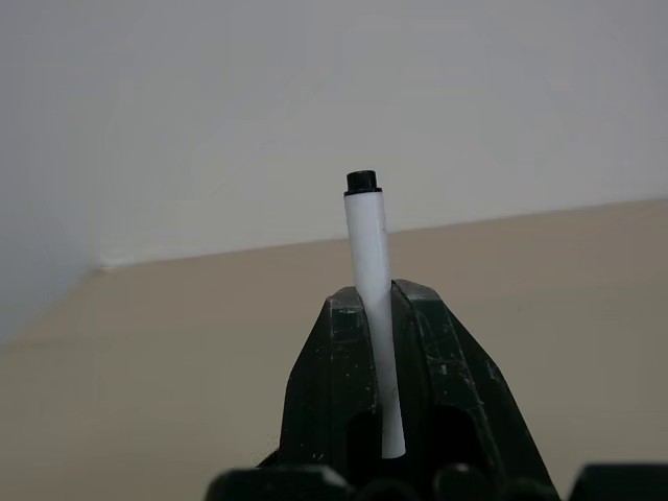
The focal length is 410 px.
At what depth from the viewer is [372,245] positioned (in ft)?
0.304

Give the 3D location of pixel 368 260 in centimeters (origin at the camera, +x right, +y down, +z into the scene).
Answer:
(0.8, 0.2, 9.3)

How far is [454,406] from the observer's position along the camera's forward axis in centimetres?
6.0

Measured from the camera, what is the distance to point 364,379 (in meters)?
0.064

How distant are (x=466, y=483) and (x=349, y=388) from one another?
0.020 meters

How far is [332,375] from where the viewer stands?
0.214 feet

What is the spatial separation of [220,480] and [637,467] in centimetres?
5.2

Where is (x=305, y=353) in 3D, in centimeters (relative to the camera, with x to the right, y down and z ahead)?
(-0.5, 1.7, 7.1)

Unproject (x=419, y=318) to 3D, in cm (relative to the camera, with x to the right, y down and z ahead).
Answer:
(1.6, 1.2, 7.5)

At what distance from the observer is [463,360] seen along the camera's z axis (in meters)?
0.067

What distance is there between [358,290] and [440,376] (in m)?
0.033

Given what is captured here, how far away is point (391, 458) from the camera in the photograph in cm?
8.8

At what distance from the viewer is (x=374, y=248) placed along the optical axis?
0.304 feet

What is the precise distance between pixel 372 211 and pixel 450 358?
39 mm

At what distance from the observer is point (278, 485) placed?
5.0 cm

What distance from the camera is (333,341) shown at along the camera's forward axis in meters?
0.071

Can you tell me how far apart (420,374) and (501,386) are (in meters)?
0.013

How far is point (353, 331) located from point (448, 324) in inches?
0.67
